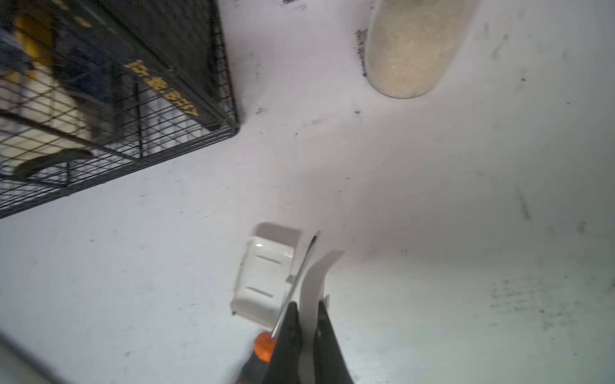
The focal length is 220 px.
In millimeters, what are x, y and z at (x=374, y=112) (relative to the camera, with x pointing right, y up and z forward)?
(55, 58, 175)

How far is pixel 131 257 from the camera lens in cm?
18.9

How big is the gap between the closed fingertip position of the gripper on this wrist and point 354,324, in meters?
0.076

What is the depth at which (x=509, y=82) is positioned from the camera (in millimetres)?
161

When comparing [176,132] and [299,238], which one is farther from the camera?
[176,132]

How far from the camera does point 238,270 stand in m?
0.169

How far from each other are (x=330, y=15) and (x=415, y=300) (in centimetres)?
23.3

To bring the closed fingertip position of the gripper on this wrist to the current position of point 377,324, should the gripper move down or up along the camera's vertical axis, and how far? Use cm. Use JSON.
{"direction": "down", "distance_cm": 3.7}

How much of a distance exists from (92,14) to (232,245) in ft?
0.471

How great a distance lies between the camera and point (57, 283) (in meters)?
0.197

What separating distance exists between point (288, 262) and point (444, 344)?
114 millimetres

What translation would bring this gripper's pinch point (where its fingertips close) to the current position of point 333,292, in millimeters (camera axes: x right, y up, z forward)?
(21, -20, 61)

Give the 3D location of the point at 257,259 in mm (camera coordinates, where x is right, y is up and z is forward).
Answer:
(-38, -52, 168)

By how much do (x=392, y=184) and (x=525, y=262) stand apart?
9.4 cm

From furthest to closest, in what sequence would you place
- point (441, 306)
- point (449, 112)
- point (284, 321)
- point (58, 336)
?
point (58, 336) > point (449, 112) > point (441, 306) > point (284, 321)

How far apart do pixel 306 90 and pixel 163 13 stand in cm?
10.6

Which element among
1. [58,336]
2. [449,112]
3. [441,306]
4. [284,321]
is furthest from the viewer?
[58,336]

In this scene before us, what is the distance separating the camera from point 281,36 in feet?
0.669

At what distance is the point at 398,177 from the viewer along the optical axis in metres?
0.163

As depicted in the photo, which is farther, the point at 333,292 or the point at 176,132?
the point at 176,132

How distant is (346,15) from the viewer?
196 mm

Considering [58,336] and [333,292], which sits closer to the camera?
[333,292]

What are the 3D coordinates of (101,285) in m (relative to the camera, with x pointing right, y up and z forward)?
(-0.181, -0.080, 0.189)

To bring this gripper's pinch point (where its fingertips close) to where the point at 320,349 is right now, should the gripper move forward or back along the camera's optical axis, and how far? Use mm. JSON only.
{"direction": "back", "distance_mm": 28}

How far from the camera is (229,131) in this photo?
7.33 inches

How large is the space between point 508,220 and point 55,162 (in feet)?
1.152

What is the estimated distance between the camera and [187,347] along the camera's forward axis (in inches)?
6.57
